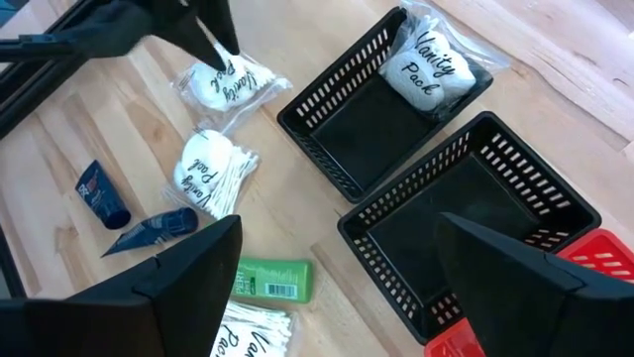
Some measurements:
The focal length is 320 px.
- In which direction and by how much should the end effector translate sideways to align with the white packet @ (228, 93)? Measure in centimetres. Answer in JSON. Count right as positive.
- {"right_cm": -10.9}
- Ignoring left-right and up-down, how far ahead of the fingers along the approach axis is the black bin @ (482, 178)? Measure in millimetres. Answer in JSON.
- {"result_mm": 177}
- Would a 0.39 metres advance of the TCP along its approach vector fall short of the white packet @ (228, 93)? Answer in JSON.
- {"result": false}
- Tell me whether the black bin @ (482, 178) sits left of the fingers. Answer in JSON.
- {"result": false}
